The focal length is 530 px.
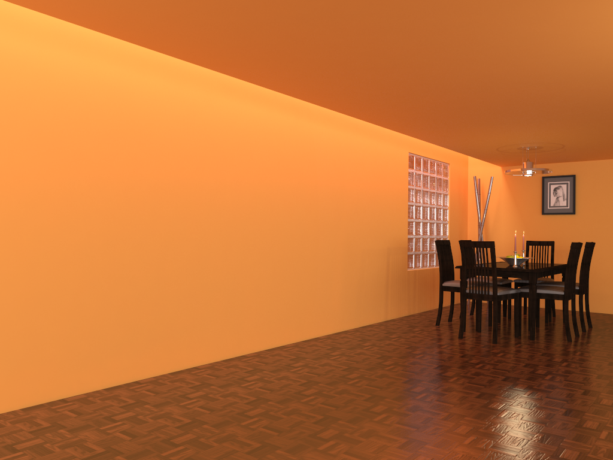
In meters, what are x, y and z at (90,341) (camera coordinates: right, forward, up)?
(-1.12, 2.77, -0.58)

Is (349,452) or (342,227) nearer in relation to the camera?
(349,452)

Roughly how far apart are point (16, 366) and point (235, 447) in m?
1.17

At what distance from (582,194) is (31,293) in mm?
5744

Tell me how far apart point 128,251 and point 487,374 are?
88.2 inches

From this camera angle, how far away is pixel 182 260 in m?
3.24

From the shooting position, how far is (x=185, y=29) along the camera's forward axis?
230 cm

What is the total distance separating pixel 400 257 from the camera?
545 centimetres

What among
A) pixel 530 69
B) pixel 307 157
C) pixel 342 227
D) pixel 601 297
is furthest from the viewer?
pixel 601 297

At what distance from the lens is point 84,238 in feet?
8.98

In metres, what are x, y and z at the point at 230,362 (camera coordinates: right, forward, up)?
(-0.50, 3.45, -0.86)

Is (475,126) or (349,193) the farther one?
(349,193)

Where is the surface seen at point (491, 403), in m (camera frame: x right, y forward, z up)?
(0.93, 2.66, -0.87)

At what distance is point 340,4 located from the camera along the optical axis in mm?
2030

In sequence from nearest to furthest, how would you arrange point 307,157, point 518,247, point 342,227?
point 307,157
point 342,227
point 518,247

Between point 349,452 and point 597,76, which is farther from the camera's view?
point 597,76

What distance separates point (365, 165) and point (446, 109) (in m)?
1.31

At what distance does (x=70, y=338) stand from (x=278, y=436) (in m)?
1.22

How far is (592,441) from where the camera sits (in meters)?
2.18

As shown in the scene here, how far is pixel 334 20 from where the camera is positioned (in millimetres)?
2184

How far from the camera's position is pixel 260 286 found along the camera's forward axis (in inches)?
149

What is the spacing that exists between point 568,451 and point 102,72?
9.20ft

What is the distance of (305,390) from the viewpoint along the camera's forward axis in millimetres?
2836
